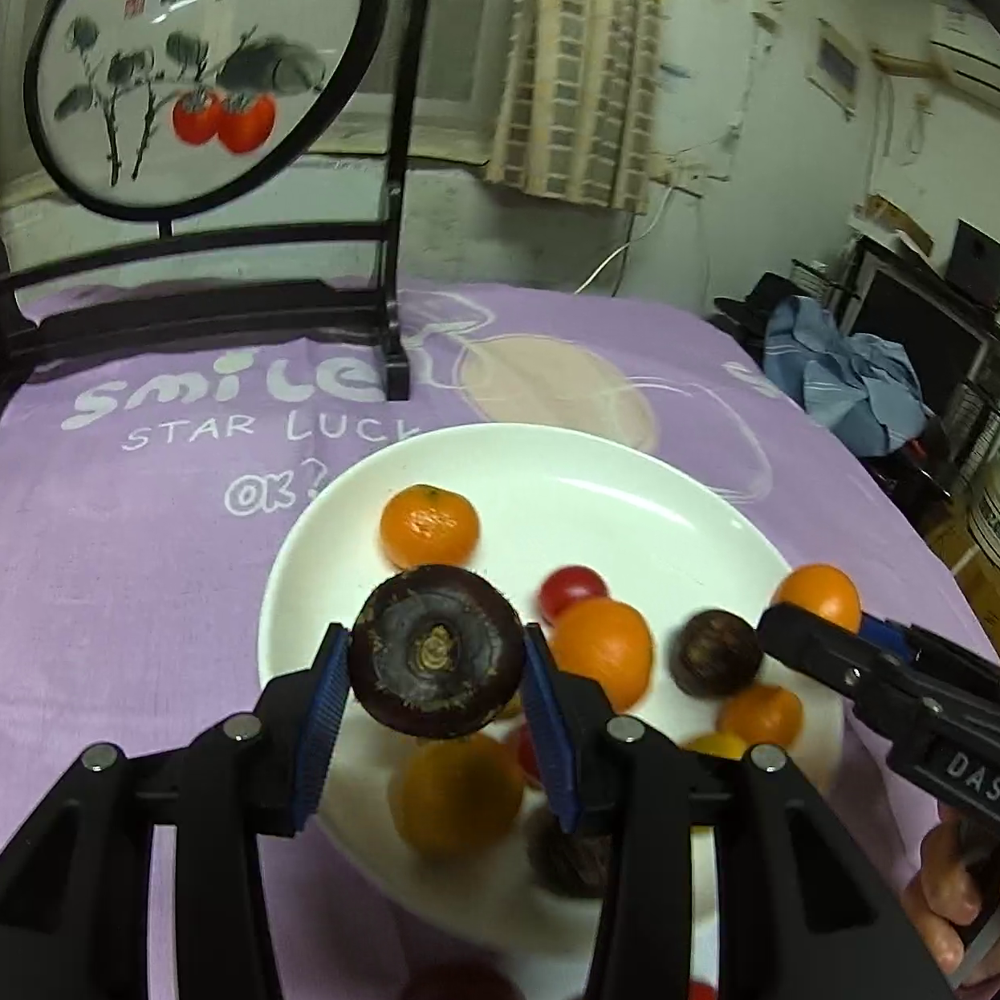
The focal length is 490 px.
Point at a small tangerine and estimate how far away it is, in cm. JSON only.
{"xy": [429, 526], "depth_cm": 20.3}
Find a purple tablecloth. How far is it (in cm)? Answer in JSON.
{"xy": [30, 561], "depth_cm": 19.3}
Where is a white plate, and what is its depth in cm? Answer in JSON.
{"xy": [513, 472], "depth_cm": 26.5}
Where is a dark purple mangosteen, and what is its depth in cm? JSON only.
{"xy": [436, 649], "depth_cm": 10.8}
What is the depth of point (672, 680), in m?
0.193
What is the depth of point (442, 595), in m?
0.115
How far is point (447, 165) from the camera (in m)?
0.802
